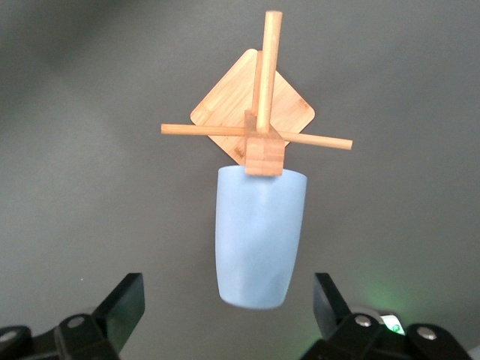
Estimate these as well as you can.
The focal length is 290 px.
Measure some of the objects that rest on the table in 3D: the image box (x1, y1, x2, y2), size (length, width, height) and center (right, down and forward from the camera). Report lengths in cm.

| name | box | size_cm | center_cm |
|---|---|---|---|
| wooden mug rack | [161, 11, 352, 176] | [16.1, 15.9, 34.9] | [2.1, -7.1, 35.2] |

